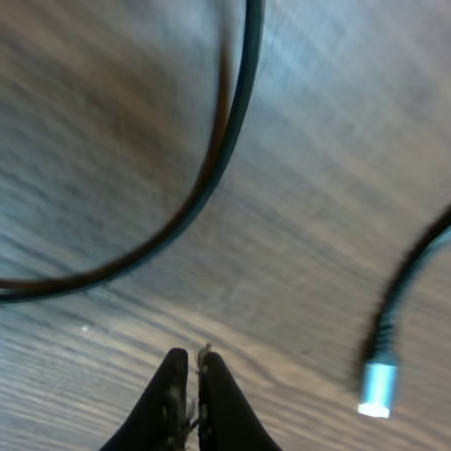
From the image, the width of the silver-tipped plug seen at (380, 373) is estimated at 0.5 inches.
